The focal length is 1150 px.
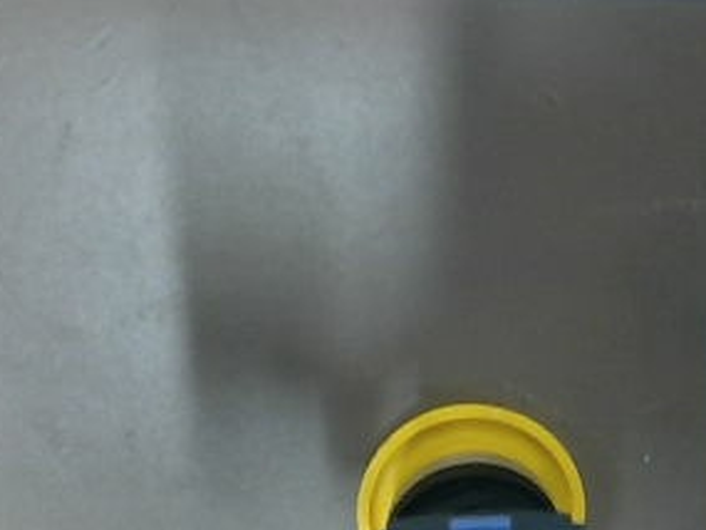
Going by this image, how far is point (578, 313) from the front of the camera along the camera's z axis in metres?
0.19

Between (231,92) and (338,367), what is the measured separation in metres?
0.05

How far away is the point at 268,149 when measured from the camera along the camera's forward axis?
19.0 cm

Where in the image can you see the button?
(471, 508)

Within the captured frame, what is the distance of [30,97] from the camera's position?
190mm

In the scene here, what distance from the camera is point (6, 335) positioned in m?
0.20

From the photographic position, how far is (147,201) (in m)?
0.19

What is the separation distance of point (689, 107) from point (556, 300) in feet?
0.13

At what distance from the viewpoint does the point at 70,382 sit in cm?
20.0

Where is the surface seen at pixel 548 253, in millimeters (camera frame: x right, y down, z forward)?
(33, -2, 192)

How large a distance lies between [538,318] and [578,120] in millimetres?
34

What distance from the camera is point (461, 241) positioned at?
0.631 feet

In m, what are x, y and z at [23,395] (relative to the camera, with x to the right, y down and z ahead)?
(-0.055, 0.022, 0.201)

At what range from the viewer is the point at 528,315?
19.5 cm

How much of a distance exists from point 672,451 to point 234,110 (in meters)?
0.10
